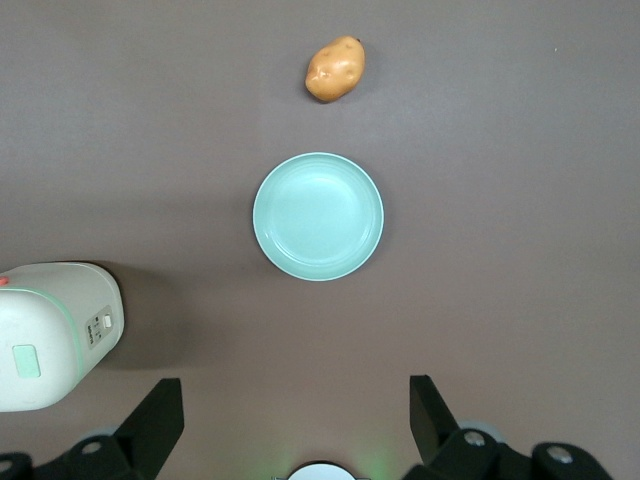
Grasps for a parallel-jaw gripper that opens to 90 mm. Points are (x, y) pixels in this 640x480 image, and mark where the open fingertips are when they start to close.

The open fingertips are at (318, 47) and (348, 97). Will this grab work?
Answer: Yes

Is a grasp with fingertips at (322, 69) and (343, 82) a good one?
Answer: No

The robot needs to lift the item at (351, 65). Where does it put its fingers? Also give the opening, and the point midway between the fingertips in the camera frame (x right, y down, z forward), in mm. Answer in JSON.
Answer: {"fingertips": [[319, 43], [352, 98]], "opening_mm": 87, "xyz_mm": [17, -241, 546]}

